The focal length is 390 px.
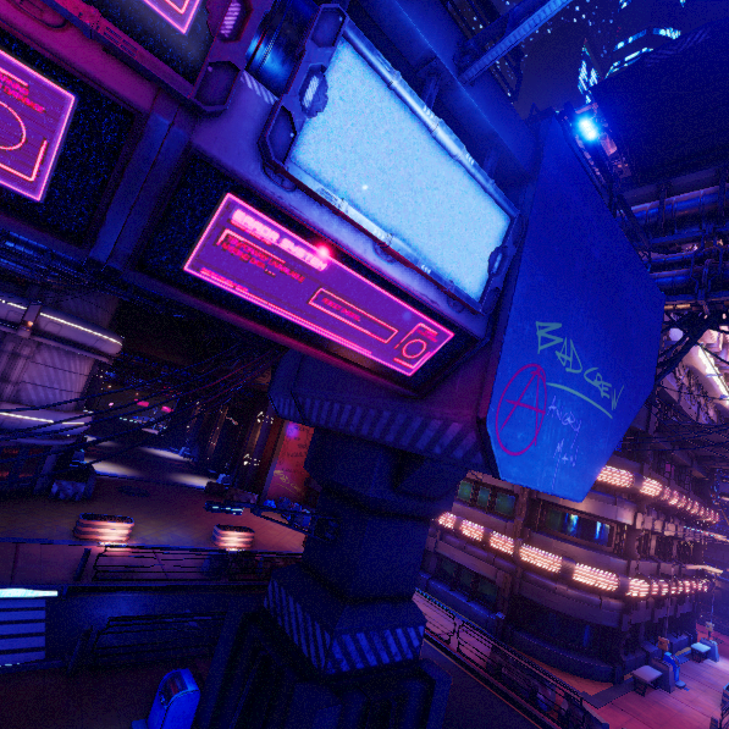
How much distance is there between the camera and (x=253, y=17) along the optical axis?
3.19 meters

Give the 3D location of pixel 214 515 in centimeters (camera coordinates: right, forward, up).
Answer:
(-1006, 2591, -1013)

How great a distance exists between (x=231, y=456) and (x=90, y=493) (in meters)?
16.9

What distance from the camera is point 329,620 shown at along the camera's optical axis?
7.97 m

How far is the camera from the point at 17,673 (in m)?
9.03

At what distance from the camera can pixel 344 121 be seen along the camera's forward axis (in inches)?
154

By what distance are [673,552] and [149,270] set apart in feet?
112

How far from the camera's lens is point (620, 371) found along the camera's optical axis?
30.1 ft

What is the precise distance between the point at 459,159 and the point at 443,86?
1401 mm

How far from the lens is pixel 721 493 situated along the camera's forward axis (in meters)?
33.9

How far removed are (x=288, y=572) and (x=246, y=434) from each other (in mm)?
30206

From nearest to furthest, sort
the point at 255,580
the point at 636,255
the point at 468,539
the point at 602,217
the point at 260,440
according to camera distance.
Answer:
the point at 602,217 < the point at 636,255 < the point at 255,580 < the point at 468,539 < the point at 260,440

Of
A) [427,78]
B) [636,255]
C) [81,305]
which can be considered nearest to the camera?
[427,78]

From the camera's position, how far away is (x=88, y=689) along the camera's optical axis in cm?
919

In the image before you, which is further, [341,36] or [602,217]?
[602,217]

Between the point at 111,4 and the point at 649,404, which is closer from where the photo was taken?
the point at 111,4

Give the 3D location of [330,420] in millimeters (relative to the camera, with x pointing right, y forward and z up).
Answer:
(-846, 9538, -1378)

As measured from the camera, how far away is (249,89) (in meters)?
3.68

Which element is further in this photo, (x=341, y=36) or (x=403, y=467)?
(x=403, y=467)

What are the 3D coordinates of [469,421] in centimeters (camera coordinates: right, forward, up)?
(162, 610, -89)

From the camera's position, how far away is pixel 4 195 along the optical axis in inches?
131

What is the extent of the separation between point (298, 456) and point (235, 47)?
33.5m

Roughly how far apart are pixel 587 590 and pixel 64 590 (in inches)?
851
